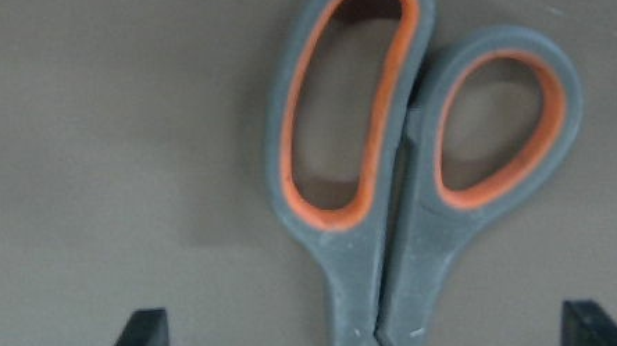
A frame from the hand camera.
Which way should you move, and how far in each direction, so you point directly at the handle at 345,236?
Left by 0.2 inches and up by 0.8 inches.
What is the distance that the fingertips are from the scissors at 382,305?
About 0.4 inches.
